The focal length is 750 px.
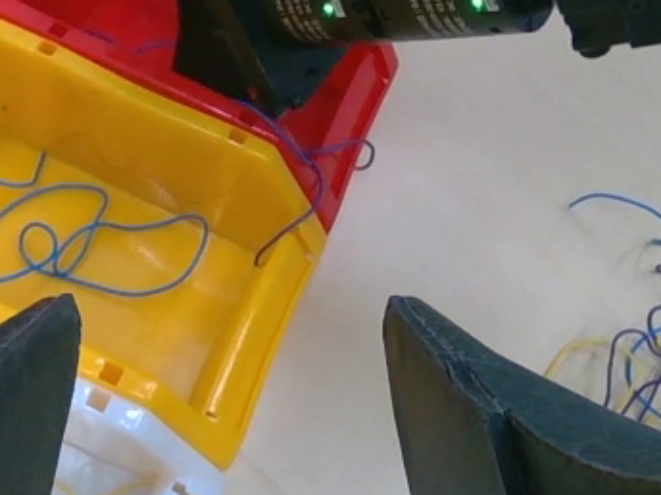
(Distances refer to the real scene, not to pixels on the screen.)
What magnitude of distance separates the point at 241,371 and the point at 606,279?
23.4 cm

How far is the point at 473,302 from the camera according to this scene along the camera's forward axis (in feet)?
1.331

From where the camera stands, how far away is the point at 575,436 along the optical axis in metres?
0.081

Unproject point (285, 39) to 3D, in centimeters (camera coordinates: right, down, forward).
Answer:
(-1.8, -8.2, 29.5)

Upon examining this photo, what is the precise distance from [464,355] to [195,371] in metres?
0.250

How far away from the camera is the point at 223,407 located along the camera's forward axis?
29.7 cm

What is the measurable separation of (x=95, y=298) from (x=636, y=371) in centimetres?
28.5

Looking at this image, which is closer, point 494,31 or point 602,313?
point 494,31

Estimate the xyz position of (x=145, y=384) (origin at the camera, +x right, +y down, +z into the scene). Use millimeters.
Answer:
(-65, 48, 260)

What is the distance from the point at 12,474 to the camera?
0.108 metres

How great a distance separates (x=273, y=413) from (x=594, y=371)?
176 mm

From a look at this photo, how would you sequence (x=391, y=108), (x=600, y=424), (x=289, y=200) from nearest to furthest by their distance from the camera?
(x=600, y=424)
(x=289, y=200)
(x=391, y=108)

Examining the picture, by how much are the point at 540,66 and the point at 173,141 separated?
277 millimetres

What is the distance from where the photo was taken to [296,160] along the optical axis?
0.331 metres

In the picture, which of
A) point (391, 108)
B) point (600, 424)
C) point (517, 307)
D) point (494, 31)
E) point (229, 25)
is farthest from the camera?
point (391, 108)

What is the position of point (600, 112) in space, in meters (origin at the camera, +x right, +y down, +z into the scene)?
(0.171, -0.086, 0.493)

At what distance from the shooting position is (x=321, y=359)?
367 mm

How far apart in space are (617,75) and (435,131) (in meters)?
0.151

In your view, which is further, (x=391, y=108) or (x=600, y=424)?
(x=391, y=108)

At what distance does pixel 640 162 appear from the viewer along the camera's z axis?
48.5cm

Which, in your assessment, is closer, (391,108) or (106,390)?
(106,390)

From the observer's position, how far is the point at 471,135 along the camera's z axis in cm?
45.4

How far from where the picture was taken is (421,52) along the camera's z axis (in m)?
0.470
